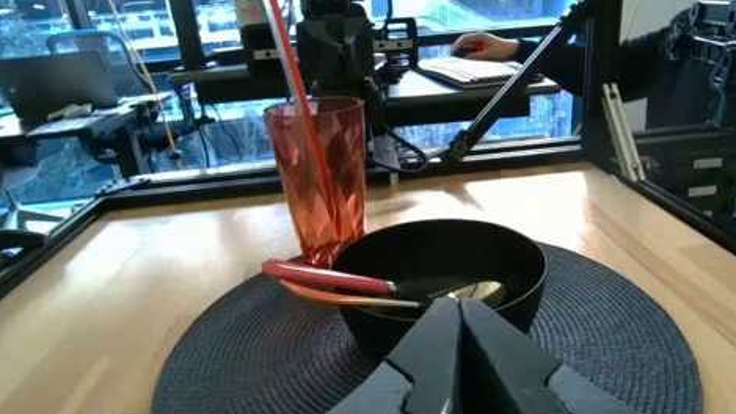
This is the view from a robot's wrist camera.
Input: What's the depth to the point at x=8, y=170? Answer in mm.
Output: Its depth is about 2464 mm.
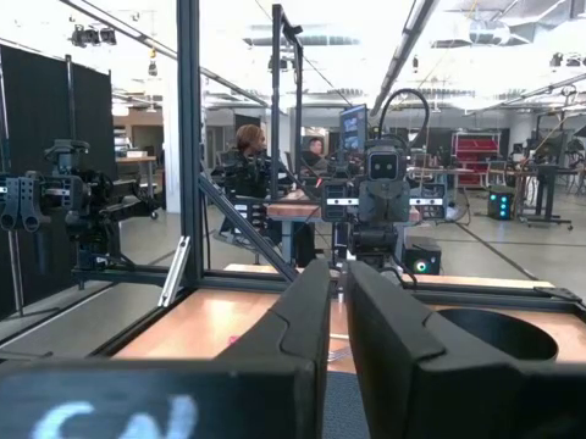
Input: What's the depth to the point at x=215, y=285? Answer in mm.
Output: Its depth is about 801 mm.
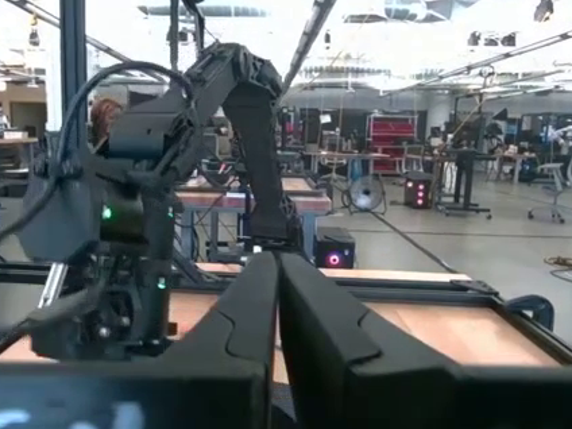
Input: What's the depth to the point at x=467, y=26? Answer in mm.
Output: Its depth is about 4715 mm.
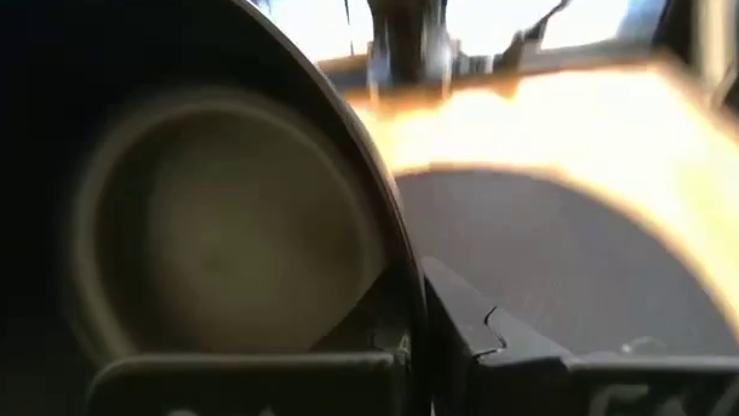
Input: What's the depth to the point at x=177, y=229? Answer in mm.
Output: Its depth is about 151 mm.
